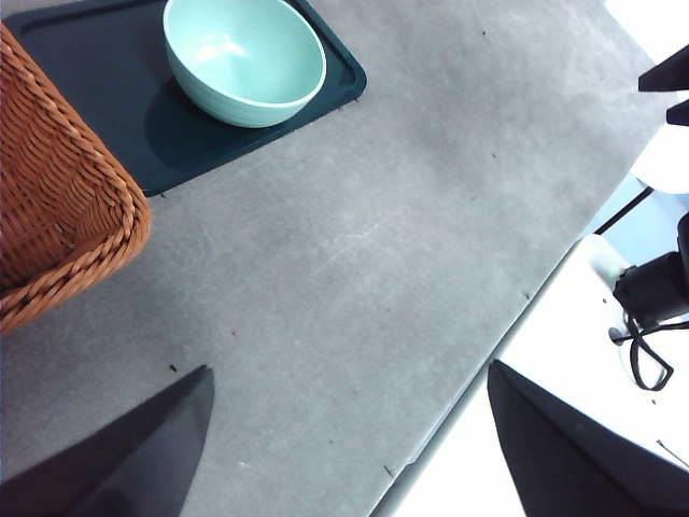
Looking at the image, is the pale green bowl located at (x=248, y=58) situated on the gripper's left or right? left
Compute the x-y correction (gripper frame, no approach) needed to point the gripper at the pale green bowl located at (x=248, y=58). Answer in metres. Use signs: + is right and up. -0.091, 0.085
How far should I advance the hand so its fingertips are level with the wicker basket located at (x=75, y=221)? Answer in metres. 0.179
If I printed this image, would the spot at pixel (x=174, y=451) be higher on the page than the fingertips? no
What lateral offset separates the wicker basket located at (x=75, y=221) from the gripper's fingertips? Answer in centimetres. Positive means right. -16.7
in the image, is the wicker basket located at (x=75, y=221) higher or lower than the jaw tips higher
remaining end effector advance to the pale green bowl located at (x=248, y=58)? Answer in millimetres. 352
